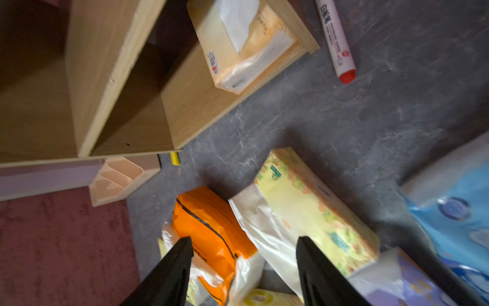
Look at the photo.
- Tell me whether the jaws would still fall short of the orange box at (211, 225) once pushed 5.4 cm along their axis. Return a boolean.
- True
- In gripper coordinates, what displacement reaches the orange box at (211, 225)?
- It's 4.3 cm left, 11.0 cm down and 11.0 cm forward.
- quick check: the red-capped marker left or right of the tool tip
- Right, I think.
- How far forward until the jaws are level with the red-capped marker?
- Approx. 13.9 cm.
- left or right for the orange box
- Left!
